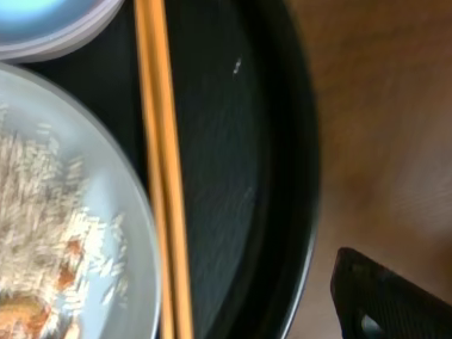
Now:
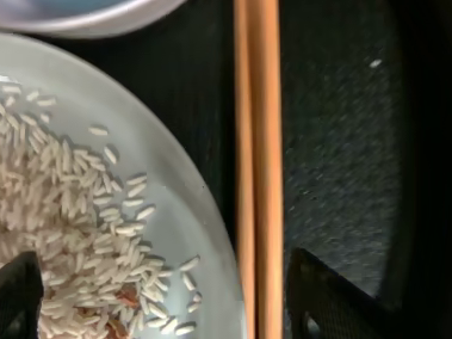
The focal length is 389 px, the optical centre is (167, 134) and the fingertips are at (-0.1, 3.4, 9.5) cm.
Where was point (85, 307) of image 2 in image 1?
[42, 255]
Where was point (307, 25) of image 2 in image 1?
[189, 41]
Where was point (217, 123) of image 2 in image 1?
[131, 118]
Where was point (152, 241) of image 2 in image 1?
[89, 204]
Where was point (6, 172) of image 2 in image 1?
out of view
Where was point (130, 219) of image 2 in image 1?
[72, 188]
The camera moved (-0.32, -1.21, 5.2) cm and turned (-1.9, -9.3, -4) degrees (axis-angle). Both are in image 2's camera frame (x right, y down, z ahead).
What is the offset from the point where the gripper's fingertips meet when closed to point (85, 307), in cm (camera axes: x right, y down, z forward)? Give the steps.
Match in image 1: (42, 255)
Lens distortion: small
Without the rotation = (42, 255) rotated by (1.9, 9.3, 4) degrees = (102, 230)
Parallax in y = 230 − 307 = -77 px
Pixels from centre = 230 − 134 = 96 px
Depth = (focal length × move down − pixels from centre × move ahead) / parallax = (389 × (-1.21) − 96 × 5.2) / (-77) = (-470.69 − 499.2) / (-77) = -969.89 / (-77) = 12.6 cm
Right of the camera = (x − centre x) × depth / focal length = (85 − 167) × 12.6 / 389 = -2.7 cm
Down from the camera = (y − centre y) × depth / focal length = (307 − 134) × 12.6 / 389 = 5.6 cm
From the fingertips = (right, down, depth) − fingertips = (-2.7, 5.6, 12.6) − (-0.1, 3.4, 9.5) = (-2.6, 2.2, 3.1) cm
Is that point where the fingertips would close? no
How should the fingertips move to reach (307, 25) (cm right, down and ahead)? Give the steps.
Match in image 1: (189, 41)
Lens distortion: small
Without the rotation = (189, 41) rotated by (1.9, 9.3, 4) degrees = (261, 29)
Parallax in x = 261 − 307 = -46 px
Pixels from centre = 261 − 167 = 94 px
Depth = (focal length × move right − pixels from centre × move ahead) / parallax = (389 × (-0.32) − 94 × 5.2) / (-46) = (-124.48 − 488.8) / (-46) = -613.28 / (-46) = 13.3 cm
Right of the camera = (x − centre x) × depth / focal length = (307 − 167) × 13.3 / 389 = 4.8 cm
Down from the camera = (y − centre y) × depth / focal length = (25 − 134) × 13.3 / 389 = -3.7 cm
From the fingertips = (right, down, depth) − fingertips = (4.8, -3.7, 13.3) − (-0.1, 3.4, 9.5) = (4.9, -7.1, 3.8) cm
Is that point where the fingertips would close? no
